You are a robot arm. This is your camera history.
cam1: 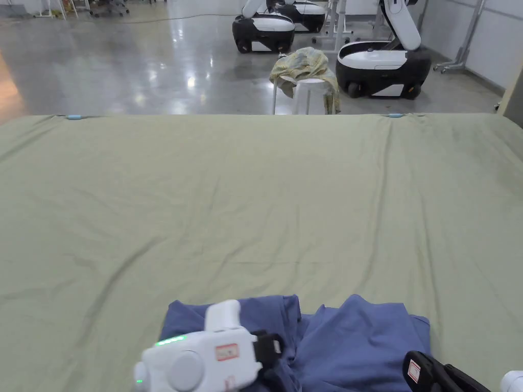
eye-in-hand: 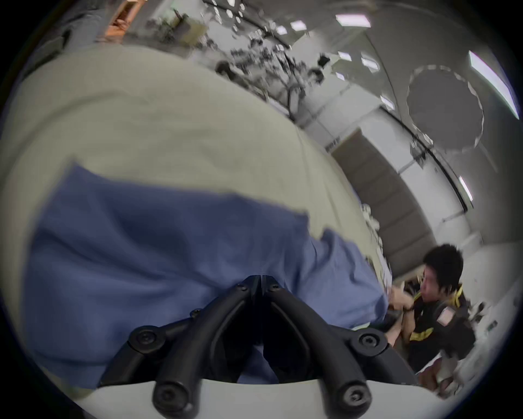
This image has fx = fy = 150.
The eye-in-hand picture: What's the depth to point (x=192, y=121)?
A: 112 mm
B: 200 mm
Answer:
B
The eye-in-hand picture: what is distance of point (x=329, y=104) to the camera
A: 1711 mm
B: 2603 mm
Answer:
B
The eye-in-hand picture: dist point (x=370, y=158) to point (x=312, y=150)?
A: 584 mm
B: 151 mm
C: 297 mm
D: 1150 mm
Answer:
A
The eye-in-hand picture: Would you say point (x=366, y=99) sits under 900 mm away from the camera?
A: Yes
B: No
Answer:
B
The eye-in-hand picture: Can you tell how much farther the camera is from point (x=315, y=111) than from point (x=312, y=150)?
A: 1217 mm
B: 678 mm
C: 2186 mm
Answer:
C
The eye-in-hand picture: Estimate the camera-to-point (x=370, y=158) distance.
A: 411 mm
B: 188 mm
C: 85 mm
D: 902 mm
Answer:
D
